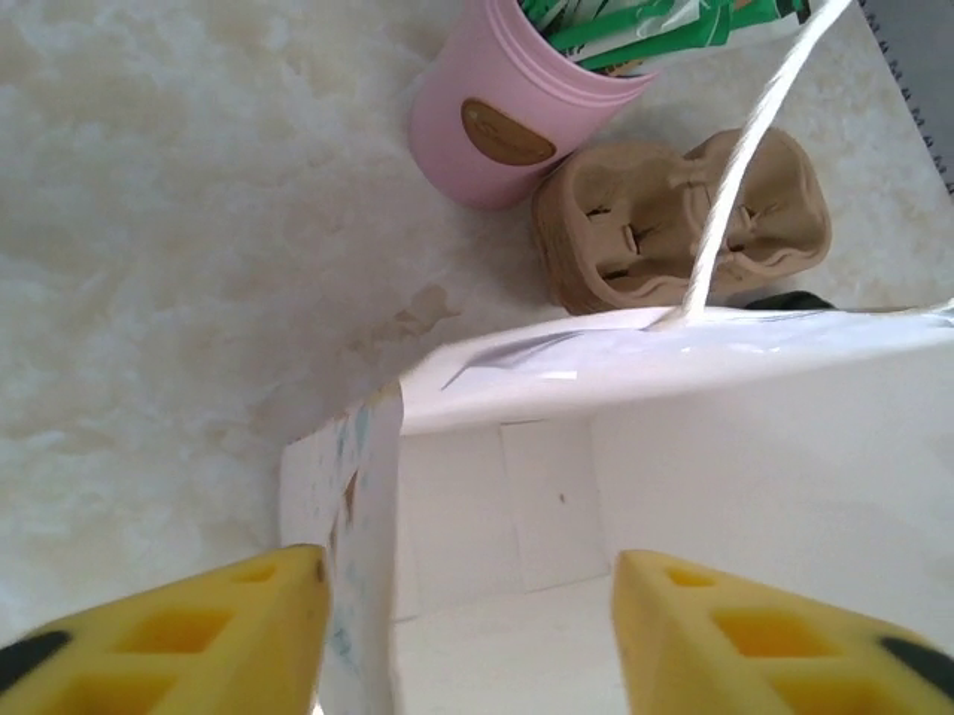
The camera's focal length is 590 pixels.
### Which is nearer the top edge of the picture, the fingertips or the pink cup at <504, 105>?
the pink cup at <504, 105>

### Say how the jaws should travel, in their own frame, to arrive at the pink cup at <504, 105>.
right: 0.7 inches / up: 2.3 inches / forward: 10.3 inches

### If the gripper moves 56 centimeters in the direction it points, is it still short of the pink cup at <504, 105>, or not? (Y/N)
N

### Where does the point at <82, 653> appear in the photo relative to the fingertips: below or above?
below

